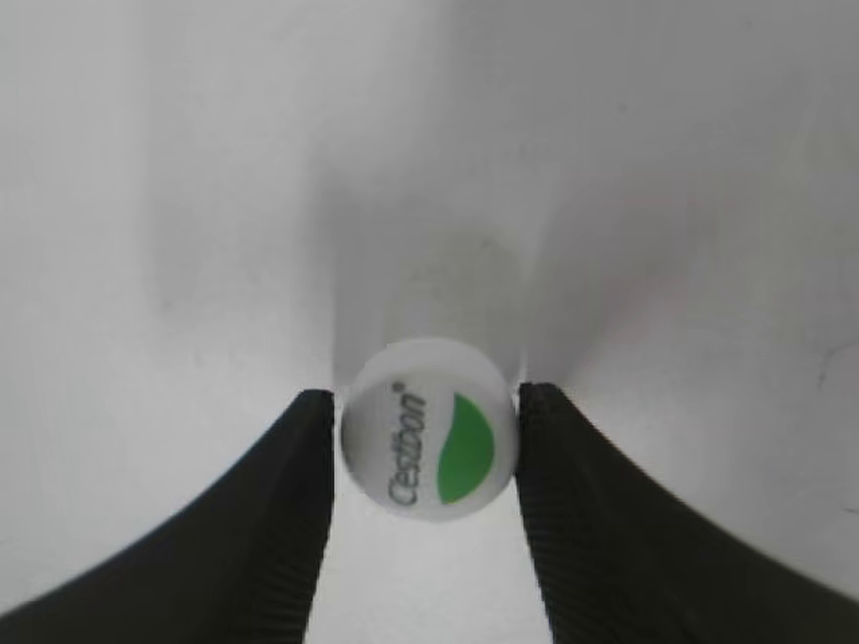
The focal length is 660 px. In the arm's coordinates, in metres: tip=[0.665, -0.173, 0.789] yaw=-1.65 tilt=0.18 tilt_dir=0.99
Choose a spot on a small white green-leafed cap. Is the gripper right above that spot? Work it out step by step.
Small white green-leafed cap: pixel (427, 447)
Spot straight below the gripper: (426, 435)
Gap right in the image ≈ 0.003 m
Gap up in the image ≈ 0.004 m
Image right, in the arm's axes = (cos(yaw), sin(yaw)) = (cos(-1.65), sin(-1.65)) = (-0.079, -0.997)
Image up, in the arm's axes = (-sin(yaw), cos(yaw)) = (0.997, -0.079)
Move = gap right × image right + gap up × image up = 0.003 × (-0.079, -0.997) + 0.004 × (0.997, -0.079) = (0.004, -0.003) m
New position = tip + move = (0.665, -0.173) + (0.004, -0.003) = (0.669, -0.176) m
Distance to move = √(0.004² + (-0.003)²) = 0.005 m
Lined up (within 0.02 m)? 0.005 < 0.02, so yes
